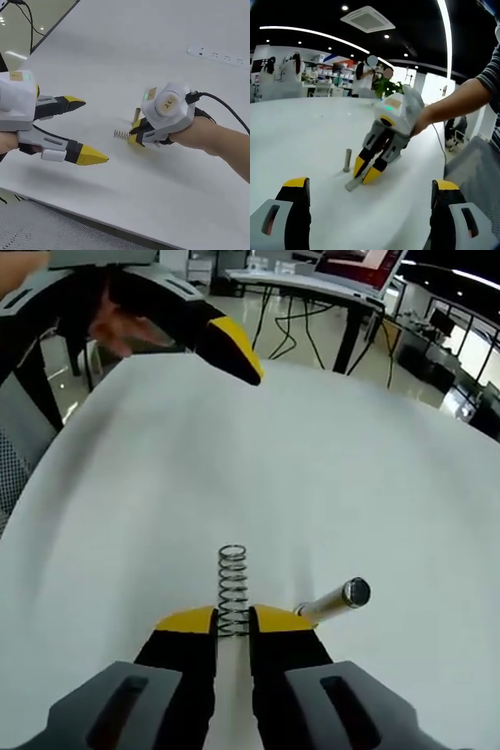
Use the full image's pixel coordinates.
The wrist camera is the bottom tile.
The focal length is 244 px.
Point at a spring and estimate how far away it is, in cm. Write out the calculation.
Pixel: (232, 572)
Edge pixels: (218, 591), (247, 591)
Span in the image = 247 − 218 = 29 px
Physical span ≈ 1.6 cm
Depth = focal length × physical span / span in the image = 244 × 1.6 / 29 = 13.5 cm
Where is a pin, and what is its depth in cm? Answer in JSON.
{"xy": [336, 599], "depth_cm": 7.8}
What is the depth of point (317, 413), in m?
0.25
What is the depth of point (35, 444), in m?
0.18
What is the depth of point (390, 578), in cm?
13.5
